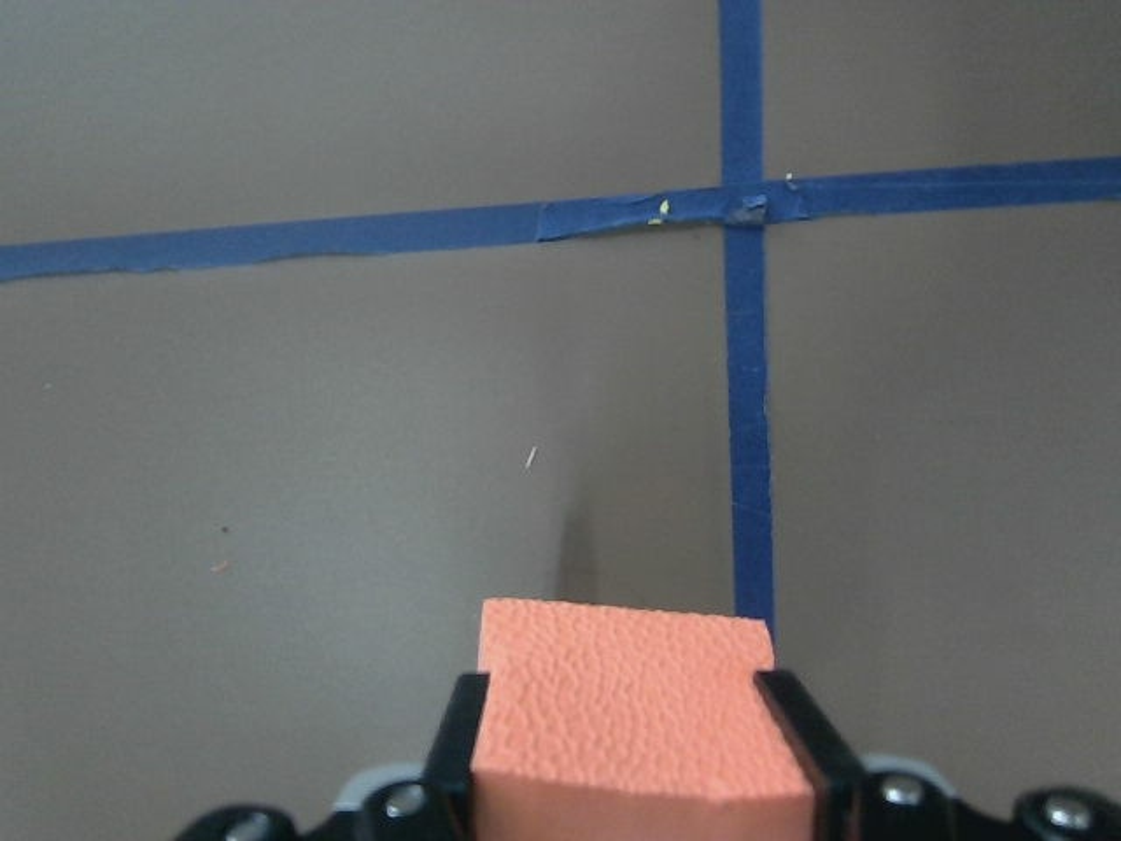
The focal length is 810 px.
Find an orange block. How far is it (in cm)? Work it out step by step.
Position in the image: (627, 727)
Edge pixels: (482, 720), (771, 720)
Span in pixels = 771 - 482 = 289 px
Actual span ≈ 4.9 cm
Distance = focal length × actual span / span in pixels = 810 × 4.9 / 289 = 13.7 cm
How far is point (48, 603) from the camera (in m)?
0.22
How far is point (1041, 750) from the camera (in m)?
0.21
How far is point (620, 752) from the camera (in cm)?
13.0
